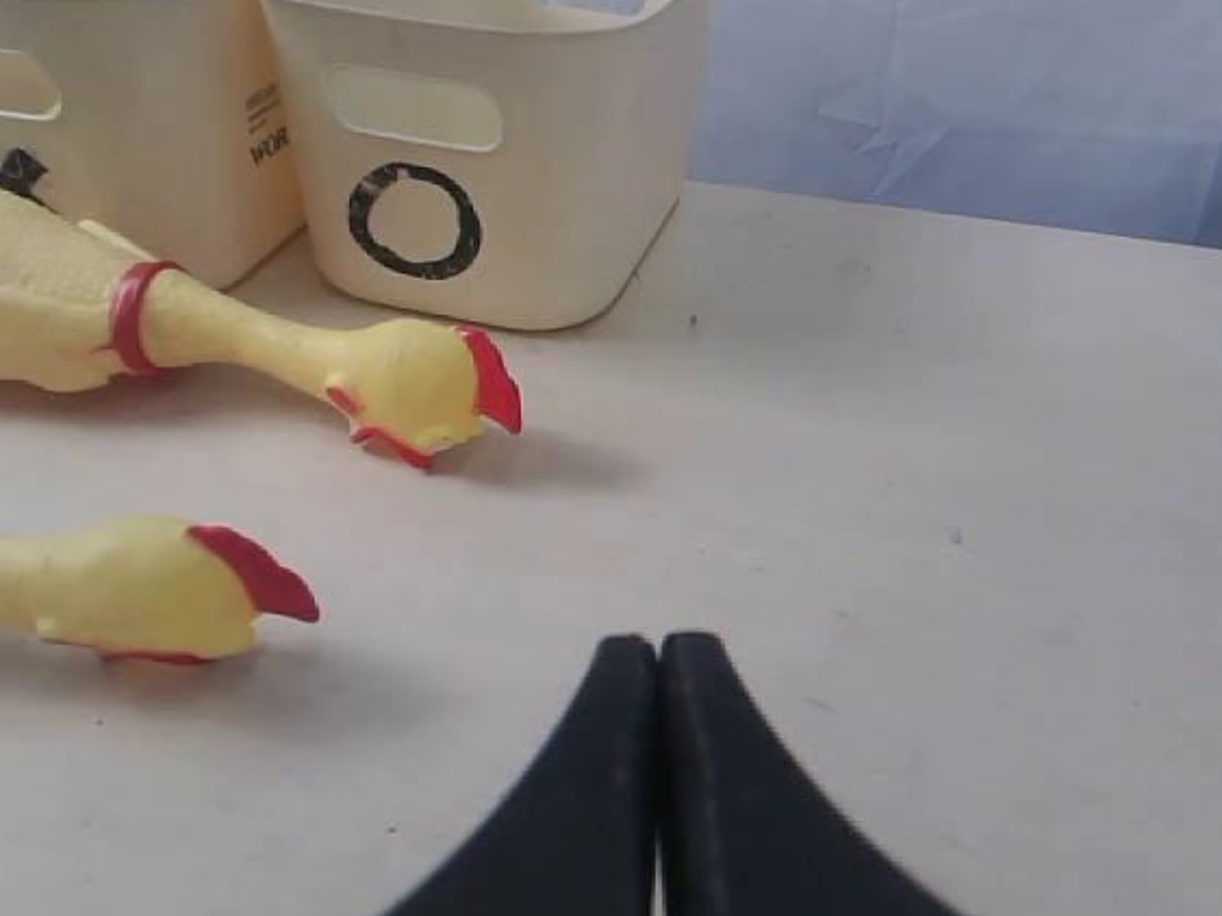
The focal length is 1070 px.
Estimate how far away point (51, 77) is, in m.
0.434
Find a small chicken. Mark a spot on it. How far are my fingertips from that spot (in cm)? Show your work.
Where the fingertips would meet: pixel (655, 709), depth ≈ 12.0 cm
Small chicken: pixel (133, 589), depth ≈ 29.8 cm
Forward = object depth - fingertip depth = 29.8 - 12.0 = 17.8 cm
Right of the fingertips ≈ -14.5 cm
Down from the fingertips ≈ 1.3 cm
Distance = sqrt(forward^2 + right^2 + down^2) = sqrt(17.8^2 + (-14.5)^2 + 1.3^2) = 23.0 cm
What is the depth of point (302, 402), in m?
0.458
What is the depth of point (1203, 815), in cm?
31.8
